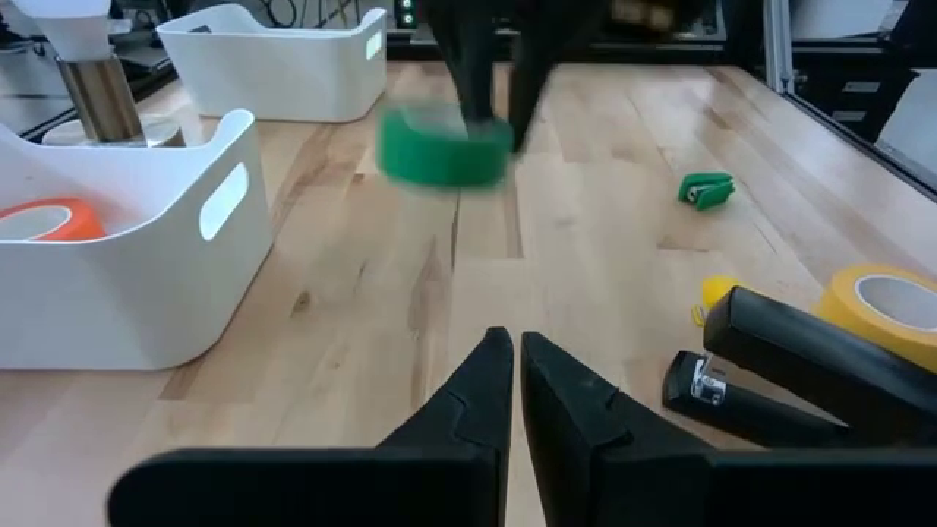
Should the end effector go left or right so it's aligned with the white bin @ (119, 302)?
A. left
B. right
A. left
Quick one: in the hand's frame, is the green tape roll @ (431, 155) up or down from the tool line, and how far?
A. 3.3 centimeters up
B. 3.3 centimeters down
A. 3.3 centimeters up
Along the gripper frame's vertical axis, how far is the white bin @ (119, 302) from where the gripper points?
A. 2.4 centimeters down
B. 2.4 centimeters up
A. 2.4 centimeters down
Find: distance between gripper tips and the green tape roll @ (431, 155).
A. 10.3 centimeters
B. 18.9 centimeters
A. 10.3 centimeters
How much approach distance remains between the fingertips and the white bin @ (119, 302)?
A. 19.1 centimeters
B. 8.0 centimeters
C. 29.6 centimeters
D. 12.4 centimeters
B. 8.0 centimeters
